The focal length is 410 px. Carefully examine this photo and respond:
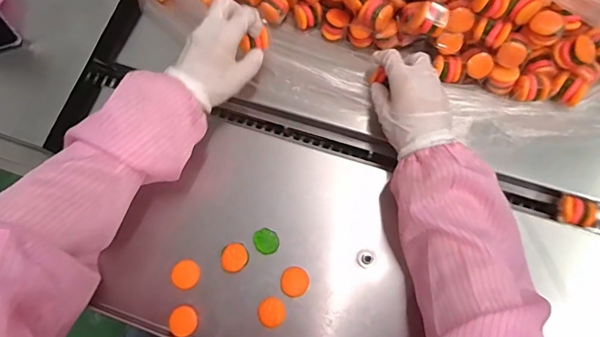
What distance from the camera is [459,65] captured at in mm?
449

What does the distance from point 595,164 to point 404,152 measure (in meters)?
1.392

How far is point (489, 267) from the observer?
0.332 m

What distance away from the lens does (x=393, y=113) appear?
406 mm

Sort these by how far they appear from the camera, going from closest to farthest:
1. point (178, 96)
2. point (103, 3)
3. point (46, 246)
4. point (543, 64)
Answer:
point (46, 246) → point (178, 96) → point (543, 64) → point (103, 3)

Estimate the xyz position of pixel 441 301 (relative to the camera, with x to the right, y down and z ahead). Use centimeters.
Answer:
(11.7, 10.9, 34.5)

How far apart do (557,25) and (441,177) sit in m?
0.209

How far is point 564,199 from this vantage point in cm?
43.3

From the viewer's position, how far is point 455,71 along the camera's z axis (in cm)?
45.4

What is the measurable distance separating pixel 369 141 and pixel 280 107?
113 mm

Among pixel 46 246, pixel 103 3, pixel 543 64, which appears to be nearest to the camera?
pixel 46 246

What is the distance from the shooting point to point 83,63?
47.2cm

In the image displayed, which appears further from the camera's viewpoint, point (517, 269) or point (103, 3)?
point (103, 3)

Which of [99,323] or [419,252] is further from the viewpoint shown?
[99,323]

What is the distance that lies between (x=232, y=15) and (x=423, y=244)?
289 millimetres

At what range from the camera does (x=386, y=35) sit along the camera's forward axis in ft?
1.509

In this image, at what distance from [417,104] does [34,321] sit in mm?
369

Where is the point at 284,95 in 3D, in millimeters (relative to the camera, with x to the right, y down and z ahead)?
(-18, -89, 482)

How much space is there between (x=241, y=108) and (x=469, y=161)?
26.5cm

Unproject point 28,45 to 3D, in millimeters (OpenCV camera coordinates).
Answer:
(-332, -151, 488)

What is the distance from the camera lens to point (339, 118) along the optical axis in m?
0.477

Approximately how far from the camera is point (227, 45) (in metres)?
0.398

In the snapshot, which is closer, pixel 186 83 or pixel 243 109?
pixel 186 83
